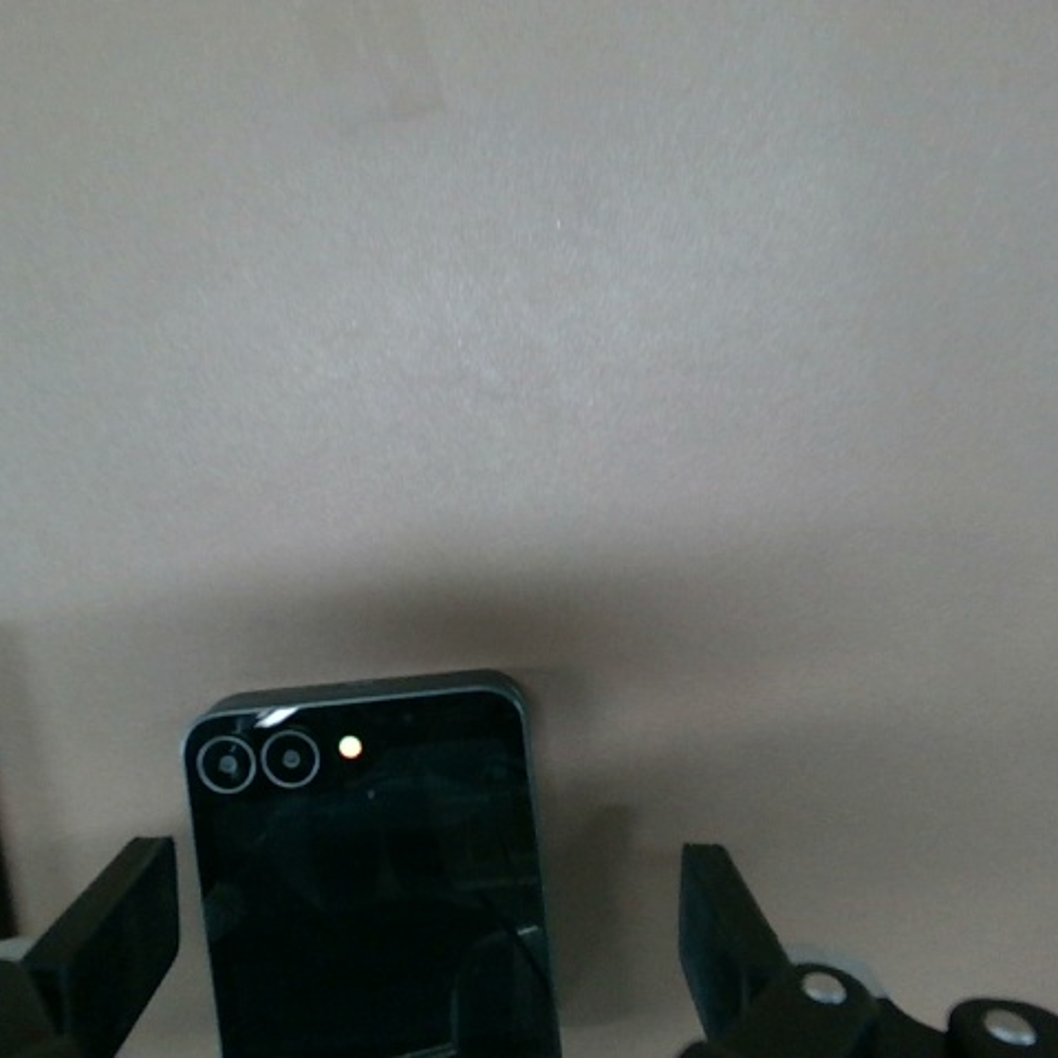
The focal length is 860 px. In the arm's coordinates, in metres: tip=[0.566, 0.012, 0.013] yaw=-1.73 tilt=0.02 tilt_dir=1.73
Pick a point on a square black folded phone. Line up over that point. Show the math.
Square black folded phone: pixel (373, 867)
Spot straight below the gripper: (434, 847)
Offset right in the picture ≈ -0.012 m
Offset up in the picture ≈ -0.004 m
Picture right, in the arm's axes = (cos(yaw), sin(yaw)) = (cos(-1.73), sin(-1.73)) = (-0.159, -0.987)
Picture up, in the arm's axes = (-sin(yaw), cos(yaw)) = (0.987, -0.159)
Move = offset right * picture right + offset up * picture up = -0.012 * (-0.159, -0.987) + (-0.004) * (0.987, -0.159) = (-0.002, 0.012) m
Target = tip + move = (0.566, 0.012) + (-0.002, 0.012) = (0.564, 0.024) m
Length of the move = sqrt((-0.002)^2 + 0.012^2) = 0.012 m
Lined up to begin with (within 0.02 m)? 0.012 < 0.02, so yes
